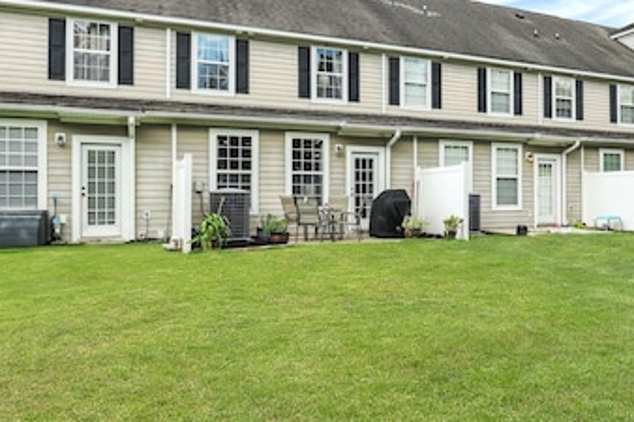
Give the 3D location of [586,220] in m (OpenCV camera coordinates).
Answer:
(8.20, 0.30, 16.57)

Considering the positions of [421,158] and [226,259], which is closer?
[226,259]

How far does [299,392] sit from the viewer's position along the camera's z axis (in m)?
3.89

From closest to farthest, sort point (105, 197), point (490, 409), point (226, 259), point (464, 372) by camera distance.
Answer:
point (490, 409)
point (464, 372)
point (226, 259)
point (105, 197)

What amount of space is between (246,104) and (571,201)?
9.95 meters

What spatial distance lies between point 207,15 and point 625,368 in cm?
1313

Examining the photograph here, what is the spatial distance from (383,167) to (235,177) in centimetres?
372

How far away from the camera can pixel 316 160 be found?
14314 millimetres

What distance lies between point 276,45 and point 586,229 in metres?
9.85

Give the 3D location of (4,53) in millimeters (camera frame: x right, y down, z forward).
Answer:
(-6486, -3378, 13309)

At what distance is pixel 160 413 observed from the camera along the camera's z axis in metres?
3.69

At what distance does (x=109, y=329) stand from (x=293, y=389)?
237cm

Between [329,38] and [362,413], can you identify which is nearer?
[362,413]

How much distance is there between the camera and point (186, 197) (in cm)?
1116

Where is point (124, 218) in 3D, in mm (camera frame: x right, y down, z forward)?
(-3994, 126, 13193)

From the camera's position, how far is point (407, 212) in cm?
1360

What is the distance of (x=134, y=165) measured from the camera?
43.2ft

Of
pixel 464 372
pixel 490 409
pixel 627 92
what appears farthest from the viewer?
pixel 627 92

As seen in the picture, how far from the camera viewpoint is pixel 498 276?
306 inches

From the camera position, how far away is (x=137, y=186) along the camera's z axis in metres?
13.3

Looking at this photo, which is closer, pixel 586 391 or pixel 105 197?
pixel 586 391

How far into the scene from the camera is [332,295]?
6829mm

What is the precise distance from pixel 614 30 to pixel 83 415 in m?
25.4
